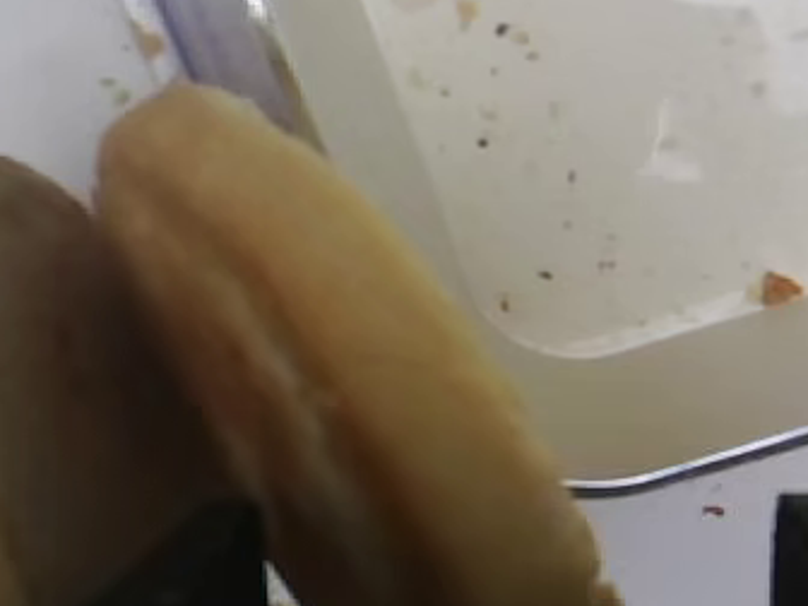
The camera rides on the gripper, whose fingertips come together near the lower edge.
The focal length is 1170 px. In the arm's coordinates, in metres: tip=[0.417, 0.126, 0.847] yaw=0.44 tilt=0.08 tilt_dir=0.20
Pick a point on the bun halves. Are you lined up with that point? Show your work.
Bun halves: pixel (345, 511)
Where the gripper would land: (522, 584)
Offset right in the picture ~ -0.016 m
Offset up in the picture ~ 0.017 m
Picture right, in the arm's axes = (cos(yaw), sin(yaw)) = (cos(0.44), sin(0.44)) = (0.905, 0.426)
Picture up, in the arm's axes = (-sin(yaw), cos(yaw)) = (-0.426, 0.905)
Move = offset right * picture right + offset up * picture up = -0.016 * (0.905, 0.426) + 0.017 * (-0.426, 0.905) = (-0.022, 0.009) m
Target = tip + move = (0.417, 0.126) + (-0.022, 0.009) = (0.395, 0.135) m
Length of the move = sqrt((-0.022)**2 + 0.009**2) = 0.024 m
Lined up (within 0.02 m)? 0.024 >= 0.02, so no
